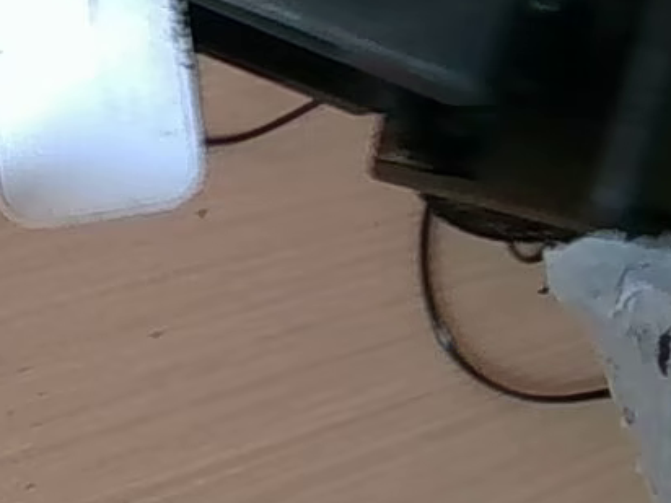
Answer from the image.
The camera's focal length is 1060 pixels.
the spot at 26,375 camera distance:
42.9 centimeters
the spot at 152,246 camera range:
47.8 centimeters
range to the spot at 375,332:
51.8 centimeters
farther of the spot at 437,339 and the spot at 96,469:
the spot at 437,339
